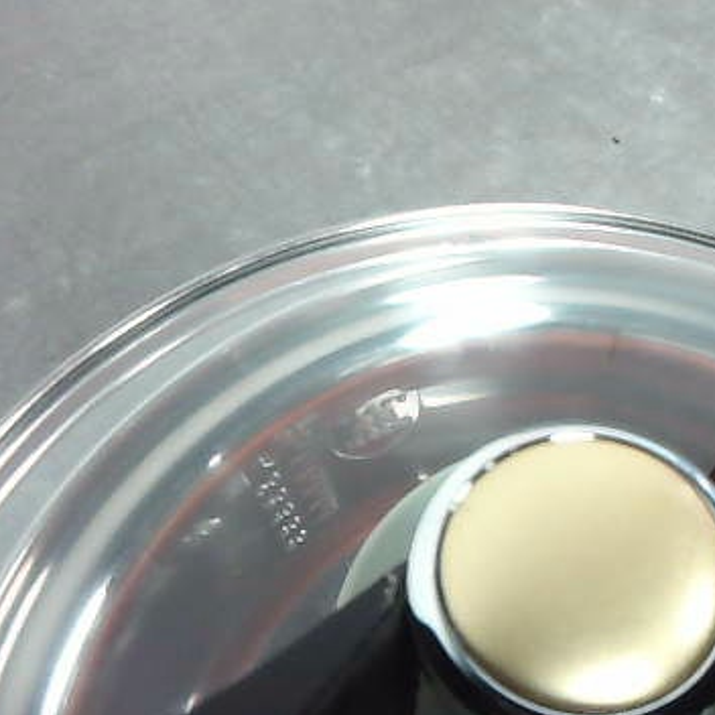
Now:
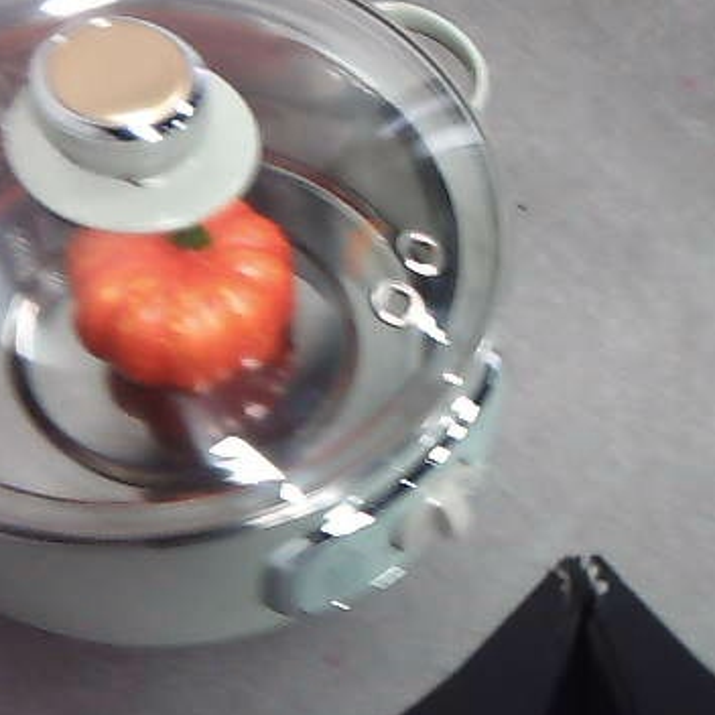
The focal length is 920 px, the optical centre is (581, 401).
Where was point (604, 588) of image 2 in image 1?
on the gripper
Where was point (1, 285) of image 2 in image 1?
hidden
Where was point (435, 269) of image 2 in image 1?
out of view
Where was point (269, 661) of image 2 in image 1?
out of view
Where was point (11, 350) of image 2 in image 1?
out of view
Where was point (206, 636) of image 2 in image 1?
out of view
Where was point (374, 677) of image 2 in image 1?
out of view
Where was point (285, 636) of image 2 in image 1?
out of view
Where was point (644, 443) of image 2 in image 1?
out of view
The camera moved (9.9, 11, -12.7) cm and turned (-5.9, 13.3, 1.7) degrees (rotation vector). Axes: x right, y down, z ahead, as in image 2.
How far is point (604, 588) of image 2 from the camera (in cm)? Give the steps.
Match in image 1: it moves with the camera, so can't triangulate
Estimated depth ≈ 11.9 cm
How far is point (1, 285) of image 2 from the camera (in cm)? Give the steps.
Match in image 1: hidden, so can't triangulate
Estimated depth ≈ 38.0 cm
